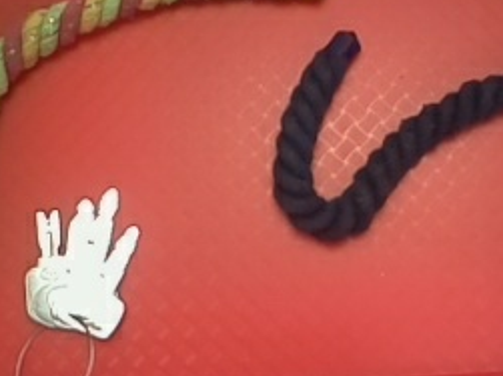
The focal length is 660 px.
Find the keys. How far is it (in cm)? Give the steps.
Pixel: (85, 267)
Opposite edges: (68, 330), (92, 202)
Size in pixels = √((92 − 68)² + (330 − 202)²) = 130 px
Physical size ≈ 5.9 cm
Depth = focal length × physical size ÷ size in pixels = 660 × 5.9 ÷ 130 = 30.0 cm
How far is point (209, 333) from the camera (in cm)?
29.9
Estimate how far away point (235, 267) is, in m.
0.301
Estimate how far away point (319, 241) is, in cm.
30.3
